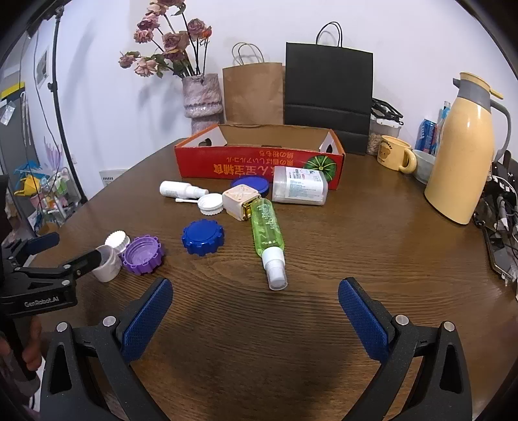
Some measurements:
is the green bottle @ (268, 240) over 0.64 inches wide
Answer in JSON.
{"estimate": true}
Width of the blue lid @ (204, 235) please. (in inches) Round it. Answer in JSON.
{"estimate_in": 2}
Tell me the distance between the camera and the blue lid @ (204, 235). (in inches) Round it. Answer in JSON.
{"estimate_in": 9}
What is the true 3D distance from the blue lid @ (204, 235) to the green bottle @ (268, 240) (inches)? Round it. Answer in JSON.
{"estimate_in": 3}
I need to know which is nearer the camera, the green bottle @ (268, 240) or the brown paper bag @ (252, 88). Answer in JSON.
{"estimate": "green bottle"}
